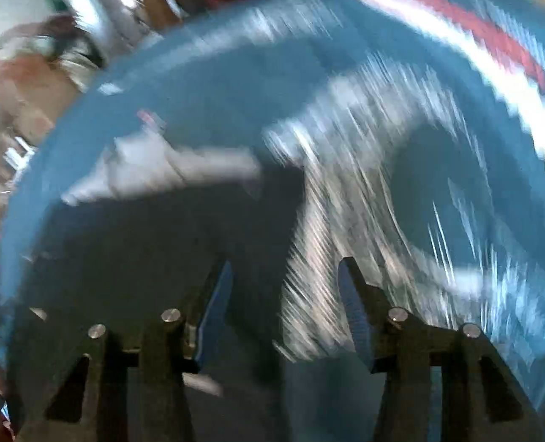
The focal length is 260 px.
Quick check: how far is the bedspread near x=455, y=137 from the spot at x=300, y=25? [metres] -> They're about 0.427 m apart.
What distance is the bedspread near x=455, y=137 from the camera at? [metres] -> Its depth is about 0.205 m.
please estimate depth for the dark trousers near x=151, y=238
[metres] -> 0.266 m, roughly.
